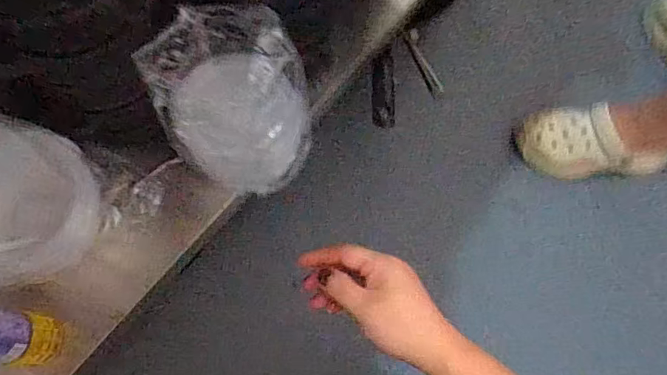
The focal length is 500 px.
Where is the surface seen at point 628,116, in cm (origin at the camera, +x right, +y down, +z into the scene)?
(50.6, -12.3, 88.6)

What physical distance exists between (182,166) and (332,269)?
32.2cm

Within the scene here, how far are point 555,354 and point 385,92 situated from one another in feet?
1.538

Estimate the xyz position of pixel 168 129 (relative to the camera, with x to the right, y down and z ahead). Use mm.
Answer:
(-186, -65, 550)

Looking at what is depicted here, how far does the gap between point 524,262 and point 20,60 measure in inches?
30.41

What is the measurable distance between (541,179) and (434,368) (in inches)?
24.02

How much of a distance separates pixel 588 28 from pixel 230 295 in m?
0.795

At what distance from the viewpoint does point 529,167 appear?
34.90 inches

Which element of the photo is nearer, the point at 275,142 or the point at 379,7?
the point at 275,142

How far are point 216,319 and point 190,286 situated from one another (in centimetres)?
6.8

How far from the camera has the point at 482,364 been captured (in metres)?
0.359

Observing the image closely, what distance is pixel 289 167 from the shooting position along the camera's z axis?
2.156ft

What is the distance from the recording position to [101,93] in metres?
0.561

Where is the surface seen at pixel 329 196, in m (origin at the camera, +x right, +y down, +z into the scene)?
(-0.007, 0.015, 0.815)

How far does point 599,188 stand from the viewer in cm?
85.3

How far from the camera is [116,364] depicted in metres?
0.706

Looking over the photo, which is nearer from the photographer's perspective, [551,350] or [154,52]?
[154,52]

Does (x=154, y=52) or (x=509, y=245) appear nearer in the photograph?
(x=154, y=52)

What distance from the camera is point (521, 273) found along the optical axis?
840 mm

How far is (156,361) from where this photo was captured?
2.412 ft

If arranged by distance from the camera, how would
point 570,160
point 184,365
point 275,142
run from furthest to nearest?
point 570,160 → point 184,365 → point 275,142

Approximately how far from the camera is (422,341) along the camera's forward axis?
1.172ft

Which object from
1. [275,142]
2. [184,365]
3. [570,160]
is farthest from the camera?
[570,160]
